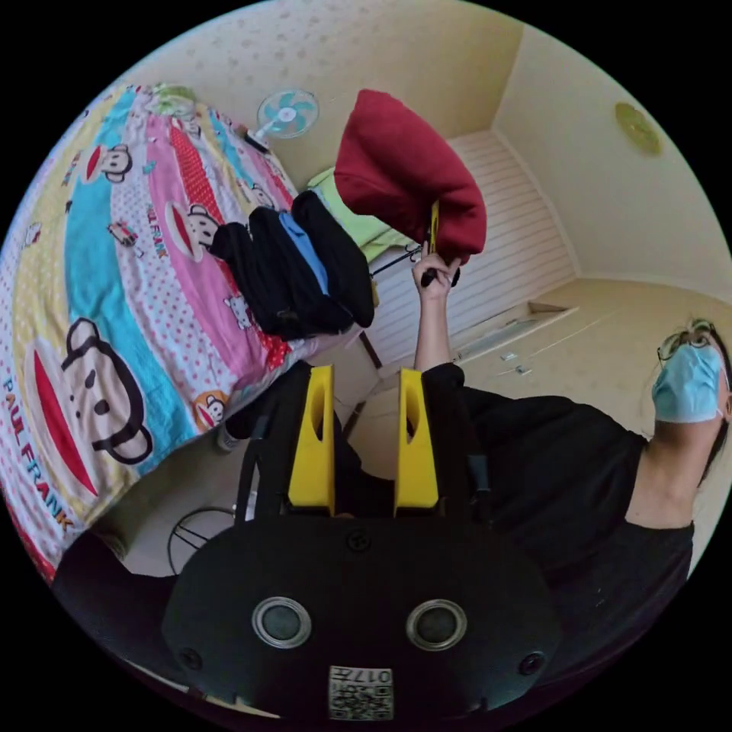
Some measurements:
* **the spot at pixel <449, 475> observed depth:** 6.7 cm
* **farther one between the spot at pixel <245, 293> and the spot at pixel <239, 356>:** the spot at pixel <245, 293>
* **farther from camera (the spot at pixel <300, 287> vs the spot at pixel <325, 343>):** the spot at pixel <325, 343>
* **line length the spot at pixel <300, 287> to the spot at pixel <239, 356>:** 16.1 cm
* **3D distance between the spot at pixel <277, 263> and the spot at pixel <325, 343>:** 27.0 cm
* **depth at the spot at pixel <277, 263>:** 36.3 cm
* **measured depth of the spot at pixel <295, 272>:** 35.3 cm
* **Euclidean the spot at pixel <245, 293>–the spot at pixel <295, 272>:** 12.1 cm
